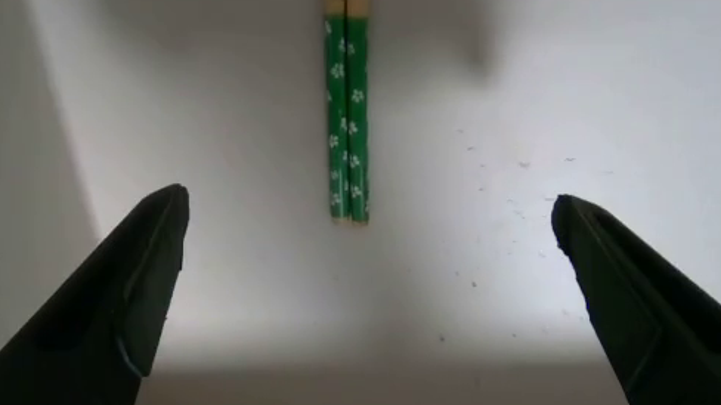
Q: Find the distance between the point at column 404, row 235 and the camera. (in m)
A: 0.185
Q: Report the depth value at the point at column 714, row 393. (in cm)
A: 7.3
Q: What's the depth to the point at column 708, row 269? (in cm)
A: 19.3
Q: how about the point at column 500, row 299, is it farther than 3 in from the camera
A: Yes
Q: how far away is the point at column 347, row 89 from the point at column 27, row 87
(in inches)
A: 3.9
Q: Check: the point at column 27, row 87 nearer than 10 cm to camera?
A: No
